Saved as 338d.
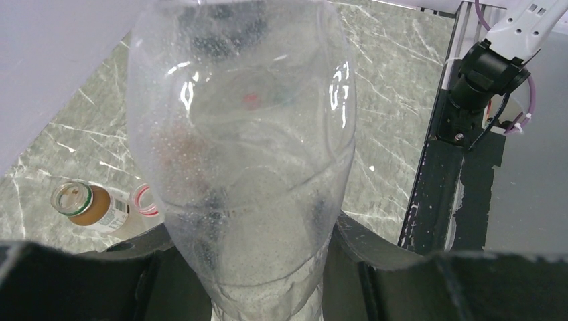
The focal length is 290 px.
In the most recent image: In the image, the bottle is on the left.
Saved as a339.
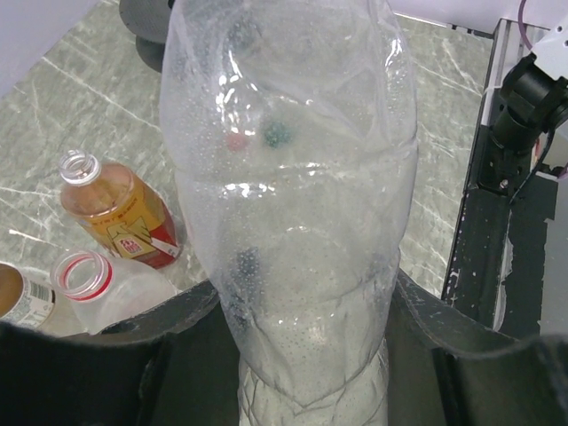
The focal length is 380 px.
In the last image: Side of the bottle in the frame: left.
